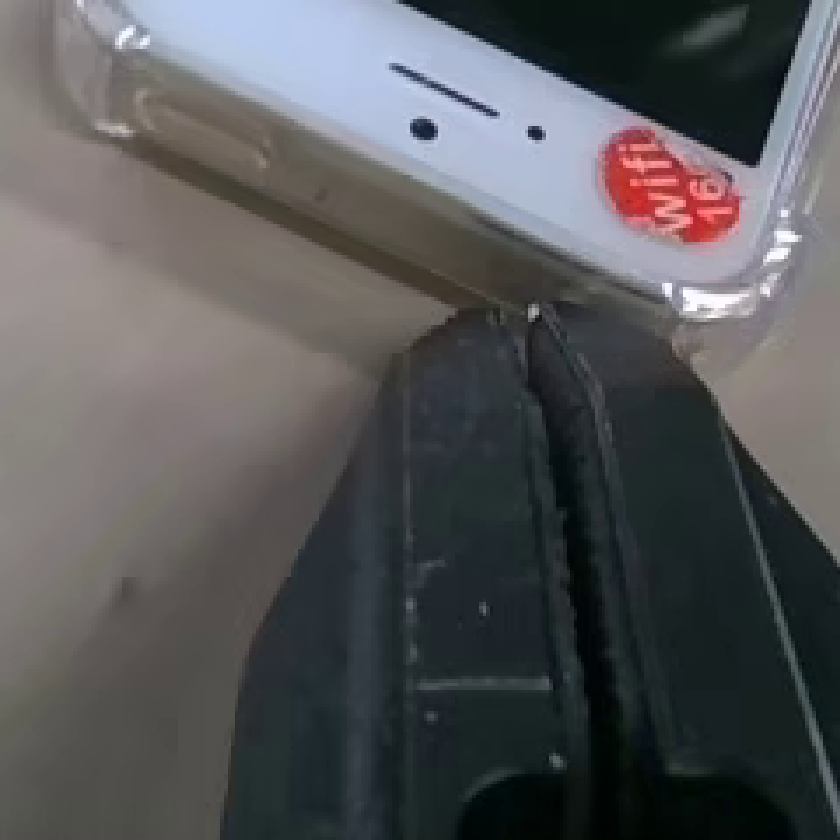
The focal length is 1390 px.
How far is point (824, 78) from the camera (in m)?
0.118
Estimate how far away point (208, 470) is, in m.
0.094
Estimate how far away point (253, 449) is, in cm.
9.6
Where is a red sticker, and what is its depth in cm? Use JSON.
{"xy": [670, 194], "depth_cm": 10.6}
